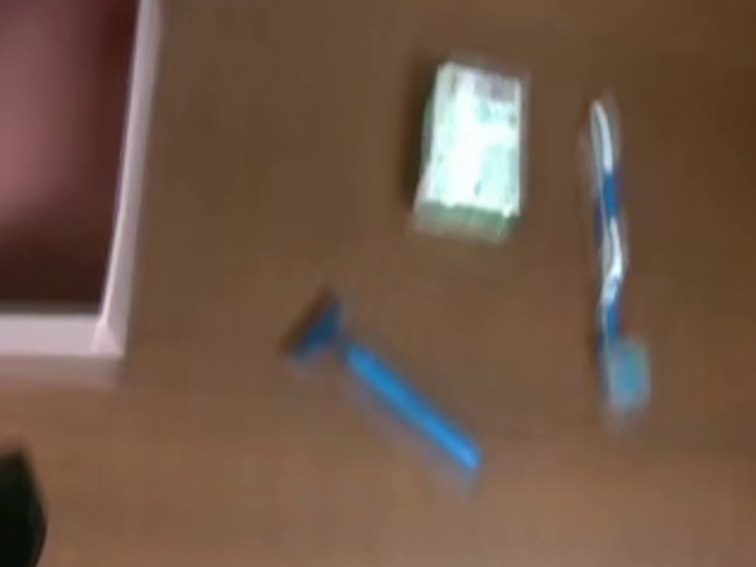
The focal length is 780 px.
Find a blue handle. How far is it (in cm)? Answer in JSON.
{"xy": [381, 379], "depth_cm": 40.1}
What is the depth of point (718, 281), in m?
0.498
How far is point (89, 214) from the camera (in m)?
0.401
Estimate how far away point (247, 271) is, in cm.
41.6
